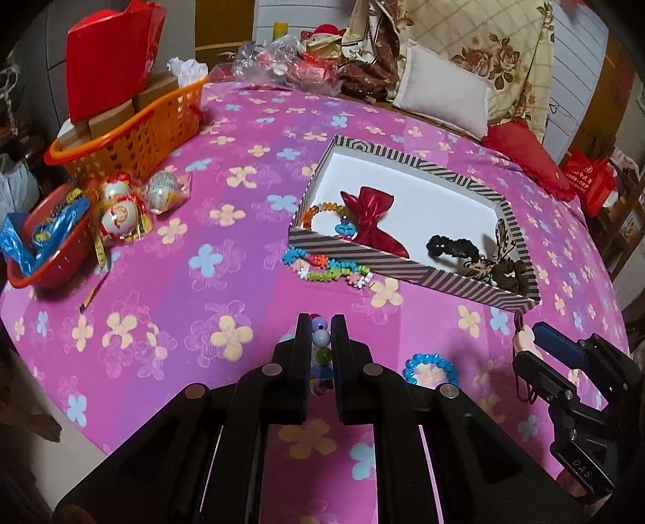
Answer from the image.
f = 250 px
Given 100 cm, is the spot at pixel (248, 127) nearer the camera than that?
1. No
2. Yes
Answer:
2
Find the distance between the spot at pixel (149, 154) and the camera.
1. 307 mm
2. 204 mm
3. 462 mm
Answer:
1
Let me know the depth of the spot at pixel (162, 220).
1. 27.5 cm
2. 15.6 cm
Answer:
1
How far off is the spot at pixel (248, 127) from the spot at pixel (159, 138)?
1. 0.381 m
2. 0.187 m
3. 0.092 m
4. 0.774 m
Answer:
2
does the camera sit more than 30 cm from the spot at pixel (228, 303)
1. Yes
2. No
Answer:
2
